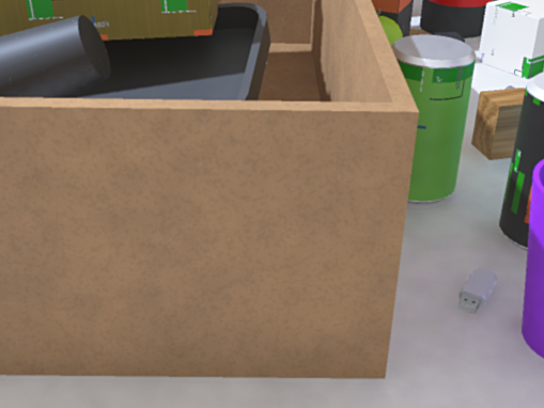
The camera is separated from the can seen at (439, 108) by 0.60 m.
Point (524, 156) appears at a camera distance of 0.57 m.
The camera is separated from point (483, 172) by 0.70 m.
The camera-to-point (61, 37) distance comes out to 0.55 m.
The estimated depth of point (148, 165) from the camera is 0.40 m.
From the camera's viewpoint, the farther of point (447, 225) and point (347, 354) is point (447, 225).
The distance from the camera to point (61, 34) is 0.55 m.
